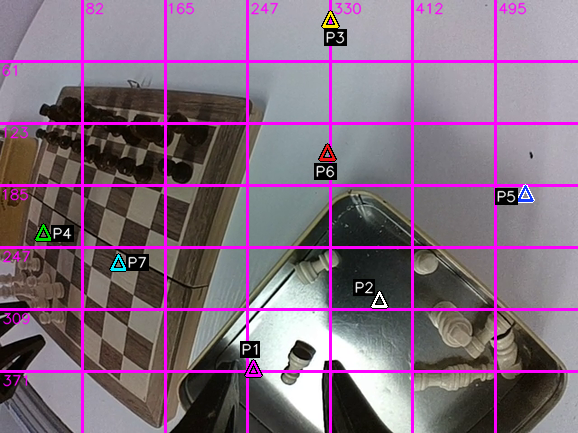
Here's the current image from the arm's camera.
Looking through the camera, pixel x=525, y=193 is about 172 mm away.
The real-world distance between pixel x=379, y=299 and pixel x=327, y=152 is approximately 109 mm.
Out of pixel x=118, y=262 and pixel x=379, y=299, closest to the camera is pixel x=379, y=299.
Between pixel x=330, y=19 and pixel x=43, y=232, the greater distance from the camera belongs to pixel x=43, y=232.
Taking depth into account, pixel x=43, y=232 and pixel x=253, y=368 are 277 mm apart.
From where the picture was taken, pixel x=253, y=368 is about 218 mm away.
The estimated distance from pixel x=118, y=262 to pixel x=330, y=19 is 277 mm.
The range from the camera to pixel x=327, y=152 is 219 mm.
